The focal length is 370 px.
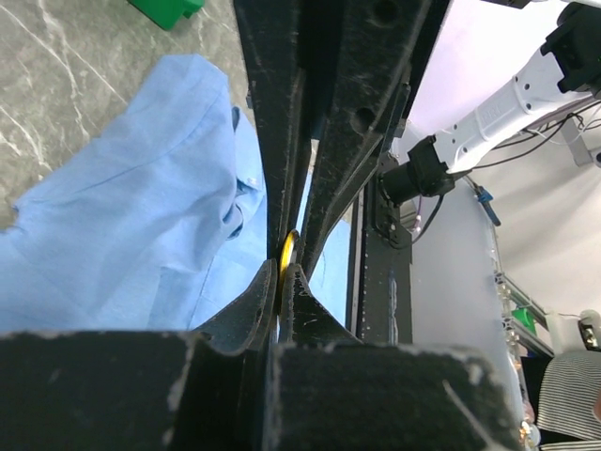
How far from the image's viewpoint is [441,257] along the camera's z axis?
747 mm

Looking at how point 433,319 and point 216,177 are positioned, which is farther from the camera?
point 433,319

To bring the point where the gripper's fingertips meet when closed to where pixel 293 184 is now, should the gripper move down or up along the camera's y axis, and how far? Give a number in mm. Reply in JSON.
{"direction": "up", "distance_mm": 34}

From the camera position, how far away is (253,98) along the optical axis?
125mm

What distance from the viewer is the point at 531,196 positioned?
116.6cm

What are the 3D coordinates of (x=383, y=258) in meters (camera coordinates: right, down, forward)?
(0.136, 0.050, 0.591)

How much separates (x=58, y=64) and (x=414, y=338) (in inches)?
22.63

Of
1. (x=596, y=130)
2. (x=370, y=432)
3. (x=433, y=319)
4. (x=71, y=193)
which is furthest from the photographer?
(x=596, y=130)

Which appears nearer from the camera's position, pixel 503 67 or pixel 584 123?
pixel 503 67

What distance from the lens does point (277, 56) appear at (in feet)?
0.37

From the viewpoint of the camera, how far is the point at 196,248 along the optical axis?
0.26 meters

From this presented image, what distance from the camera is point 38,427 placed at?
30 millimetres

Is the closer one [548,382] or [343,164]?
[343,164]

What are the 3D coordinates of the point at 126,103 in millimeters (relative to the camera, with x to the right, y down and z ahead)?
(-175, -126, 369)

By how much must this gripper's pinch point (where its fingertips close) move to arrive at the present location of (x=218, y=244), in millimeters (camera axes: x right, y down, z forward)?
(-53, -5, 120)

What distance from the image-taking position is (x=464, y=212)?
0.93 metres

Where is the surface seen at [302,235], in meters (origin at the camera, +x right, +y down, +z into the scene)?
(0.001, 0.003, 0.145)

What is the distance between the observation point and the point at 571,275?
4.248ft

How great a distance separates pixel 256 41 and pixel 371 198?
52.7cm

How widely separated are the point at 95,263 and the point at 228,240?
14.4 centimetres

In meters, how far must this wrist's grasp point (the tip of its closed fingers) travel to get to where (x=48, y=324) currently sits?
0.16

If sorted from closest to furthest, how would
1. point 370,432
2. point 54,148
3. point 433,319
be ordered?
point 370,432 < point 54,148 < point 433,319

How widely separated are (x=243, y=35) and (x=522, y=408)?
36.61 inches

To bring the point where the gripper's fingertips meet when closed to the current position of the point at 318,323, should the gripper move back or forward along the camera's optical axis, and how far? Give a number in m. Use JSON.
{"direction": "back", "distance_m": 0.064}

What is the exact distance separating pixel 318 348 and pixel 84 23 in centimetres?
45.5

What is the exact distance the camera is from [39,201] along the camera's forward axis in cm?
25.5

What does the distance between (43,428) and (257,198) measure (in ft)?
1.24
